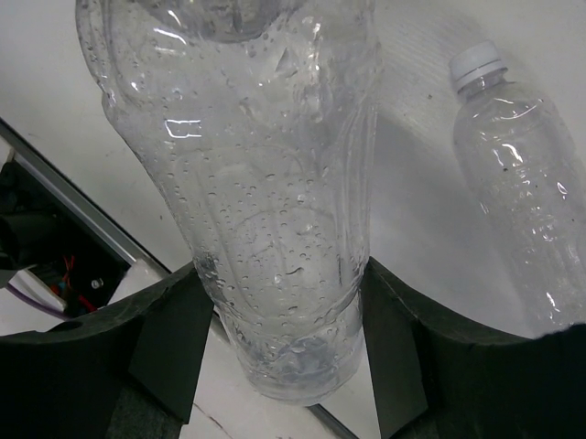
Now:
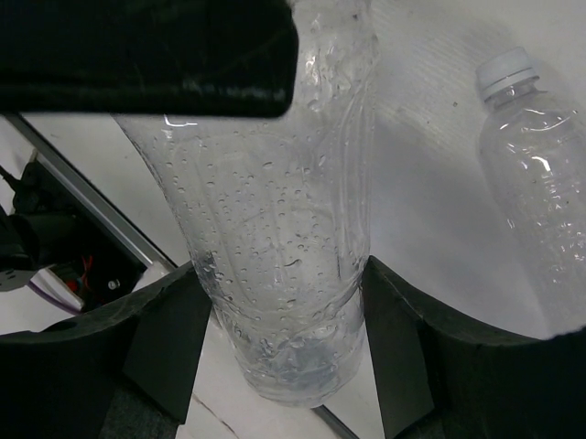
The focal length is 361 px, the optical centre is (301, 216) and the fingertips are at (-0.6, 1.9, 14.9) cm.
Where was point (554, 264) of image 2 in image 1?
[526, 246]
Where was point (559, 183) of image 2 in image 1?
[528, 168]
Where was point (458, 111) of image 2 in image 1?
[433, 103]
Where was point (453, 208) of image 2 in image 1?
[430, 197]
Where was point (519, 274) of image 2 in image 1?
[494, 259]
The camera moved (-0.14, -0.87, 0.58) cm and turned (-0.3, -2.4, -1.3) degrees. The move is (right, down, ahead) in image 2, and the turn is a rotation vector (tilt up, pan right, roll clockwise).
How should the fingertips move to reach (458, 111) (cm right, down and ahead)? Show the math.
In image 1: (433, 103)
Lens distortion: small
Without the rotation = (433, 103) rotated by (0.3, 2.4, 1.3) degrees = (453, 102)
Shift in y = 102 - 111 = -9 px, too small to triangulate
Depth by eye ≈ 26.8 cm
Right of the camera ≈ 11.8 cm
Down from the camera ≈ -7.9 cm
Offset = (right, down, depth) - fingertips = (11.8, -7.9, 26.8) - (-0.6, 1.9, 14.9) = (12.4, -9.8, 11.9) cm
Between the fingers? no
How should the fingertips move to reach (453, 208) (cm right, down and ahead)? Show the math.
In image 1: (430, 197)
Lens distortion: small, but the parallax is too slight for a reliable depth
Depth by eye ≈ 27.8 cm
Right of the camera = (x - centre x) · depth / focal length = (453 - 301) · 27.8 / 361 = 11.7 cm
Down from the camera = (y - centre y) · depth / focal length = (208 - 216) · 27.8 / 361 = -0.6 cm
Offset = (right, down, depth) - fingertips = (11.7, -0.6, 27.8) - (-0.6, 1.9, 14.9) = (12.3, -2.5, 12.9) cm
Between the fingers? no
